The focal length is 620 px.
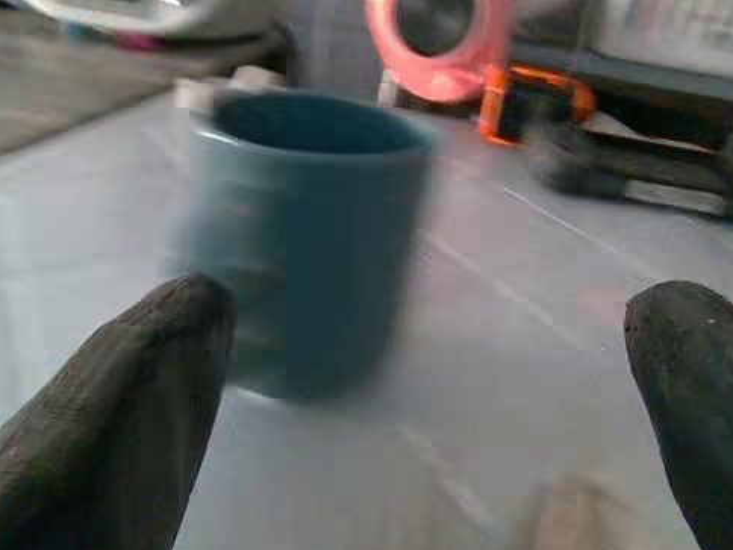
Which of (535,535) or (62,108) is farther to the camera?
(62,108)

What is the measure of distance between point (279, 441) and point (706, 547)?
0.441 ft

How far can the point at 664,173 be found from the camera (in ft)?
1.489

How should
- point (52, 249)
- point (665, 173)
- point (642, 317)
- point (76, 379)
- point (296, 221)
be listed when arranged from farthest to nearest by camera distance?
point (665, 173) > point (52, 249) > point (296, 221) > point (642, 317) > point (76, 379)

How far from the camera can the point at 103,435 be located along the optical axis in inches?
2.41

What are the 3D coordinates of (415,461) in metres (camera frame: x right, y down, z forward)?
(0.015, 0.058, 0.190)

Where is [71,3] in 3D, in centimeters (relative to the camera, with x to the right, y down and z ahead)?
(-34.0, -31.3, 71.2)

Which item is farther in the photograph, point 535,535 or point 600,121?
point 600,121

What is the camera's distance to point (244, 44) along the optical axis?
80.9 cm

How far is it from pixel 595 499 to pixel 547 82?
0.451m

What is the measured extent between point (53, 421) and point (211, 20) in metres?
0.746

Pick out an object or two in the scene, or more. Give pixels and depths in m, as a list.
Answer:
- mug (305, 240): 0.170 m

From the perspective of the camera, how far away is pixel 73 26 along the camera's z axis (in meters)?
0.738

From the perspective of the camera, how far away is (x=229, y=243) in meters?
0.176

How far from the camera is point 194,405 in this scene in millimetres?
84

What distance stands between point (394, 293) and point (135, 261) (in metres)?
0.143

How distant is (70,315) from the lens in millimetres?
235

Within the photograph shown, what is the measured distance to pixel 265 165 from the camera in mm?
163
